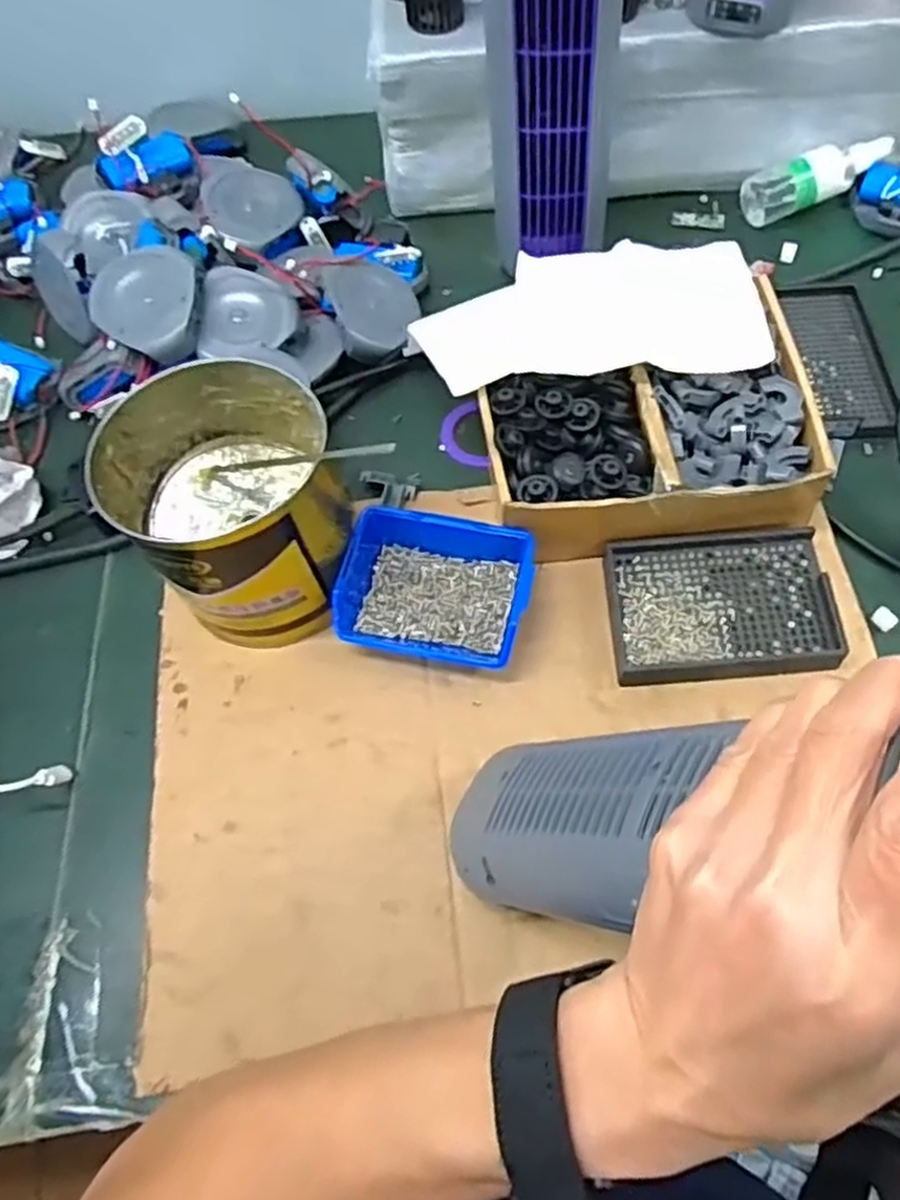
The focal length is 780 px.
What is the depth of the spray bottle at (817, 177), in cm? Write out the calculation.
Edges: (740, 209), (894, 142)
Real size ≈ 14.2 cm
Size in the image = √((894 − 740)² + (209 − 142)²) = 168 px
Distance = focal length × real size ÷ size in the image = 780 × 14.2 ÷ 168 = 65.9 cm
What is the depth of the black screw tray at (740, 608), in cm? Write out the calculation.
Edges: (609, 622), (837, 603)
Real size ≈ 14.5 cm
Size in the image = √((837 − 609)² + (622 − 603)²) = 229 px
Distance = focal length × real size ÷ size in the image = 780 × 14.5 ÷ 229 = 49.4 cm
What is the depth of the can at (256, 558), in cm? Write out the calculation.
Edges: (236, 359), (238, 646)
Real size ≈ 16.9 cm
Size in the image = √((238 − 236)² + (646 − 359)²) = 287 px
Distance = focal length × real size ÷ size in the image = 780 × 16.9 ÷ 287 = 45.9 cm
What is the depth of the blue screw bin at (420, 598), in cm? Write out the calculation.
Edges: (339, 570), (528, 606)
Real size ≈ 11.8 cm
Size in the image = √((528 − 339)² + (606 − 570)²) = 192 px
Distance = focal length × real size ÷ size in the image = 780 × 11.8 ÷ 192 = 47.9 cm
